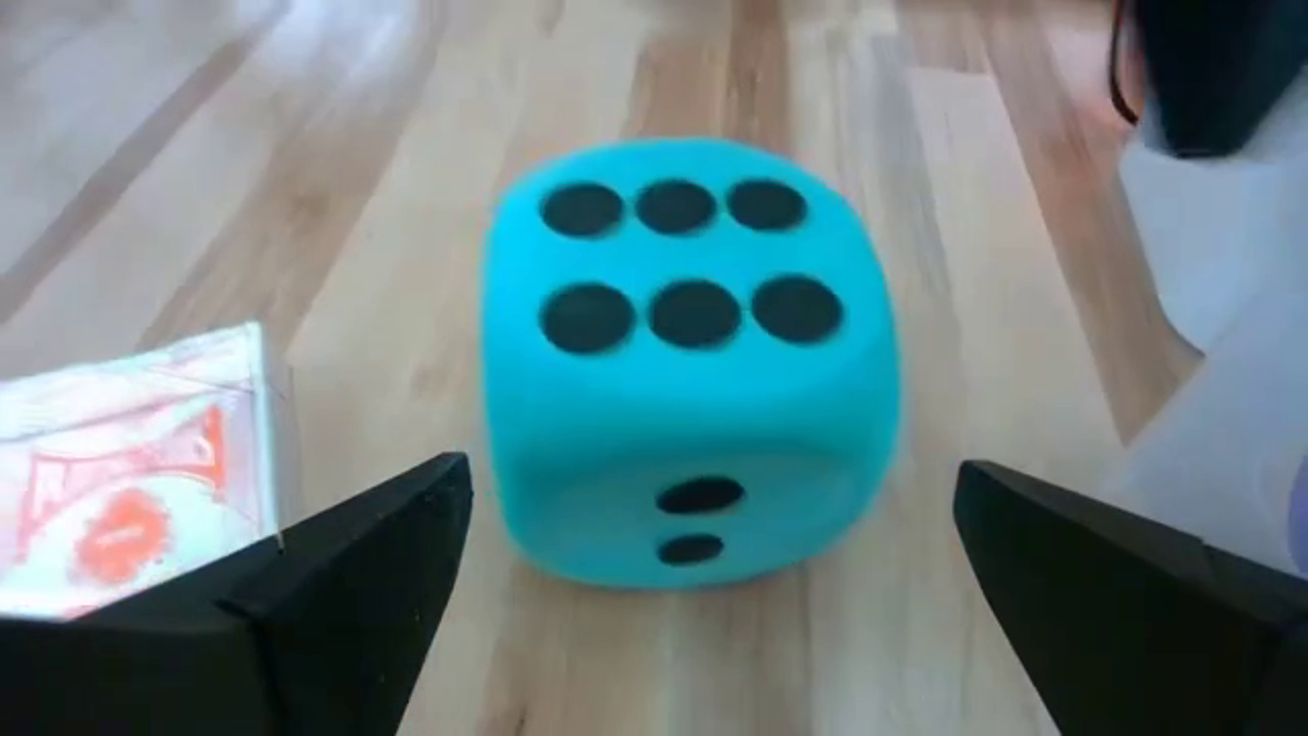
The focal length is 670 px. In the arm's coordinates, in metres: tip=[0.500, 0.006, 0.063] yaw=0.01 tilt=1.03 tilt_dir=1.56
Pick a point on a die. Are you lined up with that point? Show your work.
Die: pixel (691, 356)
Where the gripper would land if lowered vertically: (684, 625)
Offset right in the image ≈ -0.005 m
Offset up in the image ≈ 0.019 m
Image right, in the arm's axes = (cos(yaw), sin(yaw)) = (cos(0.01), sin(0.01)) = (1.000, 0.010)
Image up, in the arm's axes = (-sin(yaw), cos(yaw)) = (-0.010, 1.000)
Move = offset right × image right + offset up × image up = -0.005 × (1.000, 0.010) + 0.019 × (-0.010, 1.000) = (-0.005, 0.019) m
New position = tip + move = (0.500, 0.006) + (-0.005, 0.019) = (0.495, 0.025) m
Length of the move = √((-0.005)² + 0.019²) = 0.01965 m
Lined up (within 0.02 m)? 0.01965 < 0.02, so yes
